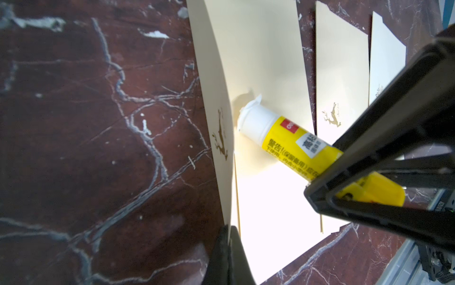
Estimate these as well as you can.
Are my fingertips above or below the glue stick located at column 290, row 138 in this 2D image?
below
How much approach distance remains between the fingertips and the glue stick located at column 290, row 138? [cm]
2.5 cm
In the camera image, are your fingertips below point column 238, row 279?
no
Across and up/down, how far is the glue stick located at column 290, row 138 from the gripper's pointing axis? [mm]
right by 38 mm, then up by 46 mm
